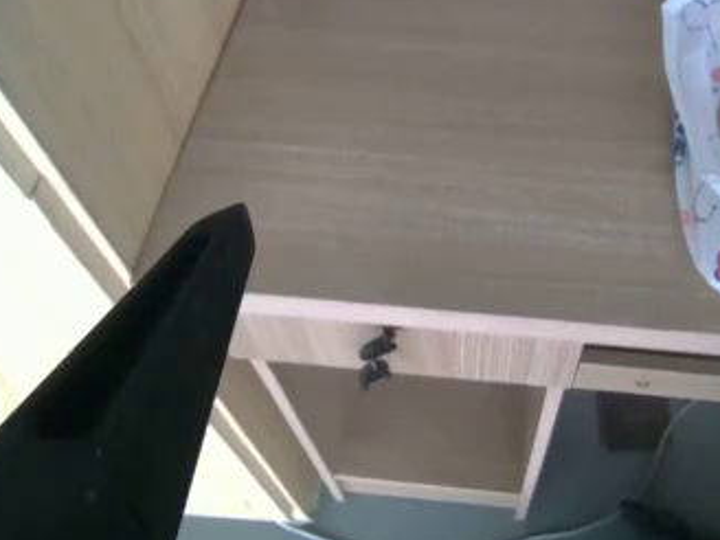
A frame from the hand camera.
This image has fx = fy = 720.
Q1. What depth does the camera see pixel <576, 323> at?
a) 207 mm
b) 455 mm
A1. b)

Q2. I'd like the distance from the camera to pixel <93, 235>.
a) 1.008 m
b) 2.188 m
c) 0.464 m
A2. c)

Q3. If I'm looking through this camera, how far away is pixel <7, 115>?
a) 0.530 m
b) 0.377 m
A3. b)

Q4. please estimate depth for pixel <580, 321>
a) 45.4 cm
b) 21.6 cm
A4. a)

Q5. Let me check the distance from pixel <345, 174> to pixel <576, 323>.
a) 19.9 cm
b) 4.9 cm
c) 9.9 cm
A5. a)

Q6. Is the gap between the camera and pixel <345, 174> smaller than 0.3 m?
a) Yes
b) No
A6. b)

